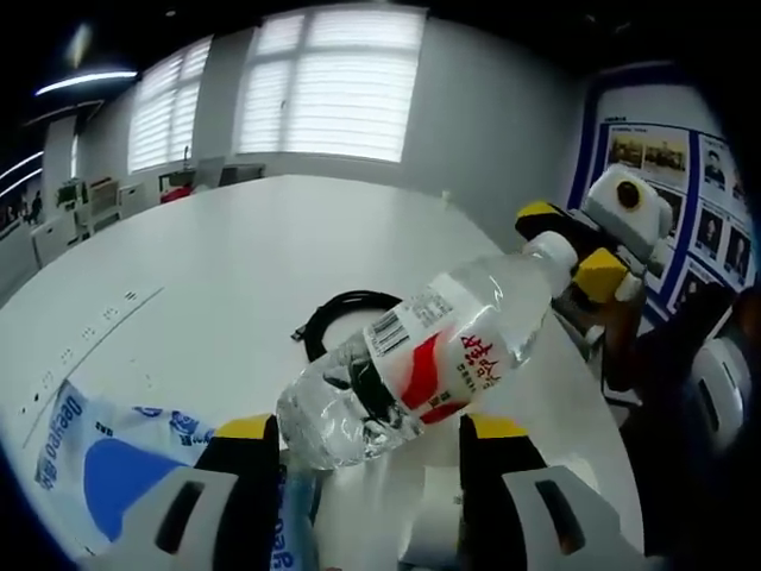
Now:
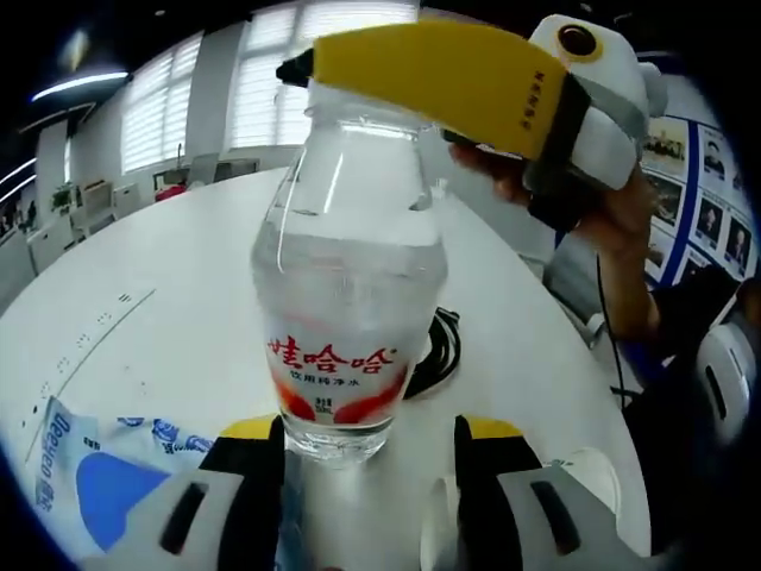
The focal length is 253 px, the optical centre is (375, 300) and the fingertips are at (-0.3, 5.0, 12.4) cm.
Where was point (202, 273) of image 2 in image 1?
[207, 274]
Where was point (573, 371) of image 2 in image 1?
[570, 380]
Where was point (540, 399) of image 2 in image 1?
[536, 406]
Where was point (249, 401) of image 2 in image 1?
[263, 395]
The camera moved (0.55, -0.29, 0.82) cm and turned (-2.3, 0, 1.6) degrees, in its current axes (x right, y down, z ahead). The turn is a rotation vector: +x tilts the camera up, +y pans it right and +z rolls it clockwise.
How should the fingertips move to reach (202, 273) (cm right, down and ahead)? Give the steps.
Same point in image 1: (207, 274)
Lens distortion: too large to triangulate
Depth by eye ≈ 26.3 cm
Right of the camera ≈ -21.8 cm
Down from the camera ≈ -3.5 cm
From the fingertips = (right, down, depth) − fingertips = (-21.8, -3.5, 26.3) − (-0.3, 5.0, 12.4) = (-21.5, -8.5, 13.9) cm
Between the fingers? no
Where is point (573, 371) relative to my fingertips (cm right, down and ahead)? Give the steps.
Same point in image 1: (570, 380)
Lens distortion: too large to triangulate
Depth by eye ≈ 20.5 cm
Right of the camera ≈ 21.7 cm
Down from the camera ≈ 7.7 cm
From the fingertips = (right, down, depth) − fingertips = (21.7, 7.7, 20.5) − (-0.3, 5.0, 12.4) = (22.0, 2.7, 8.1) cm
Between the fingers? no
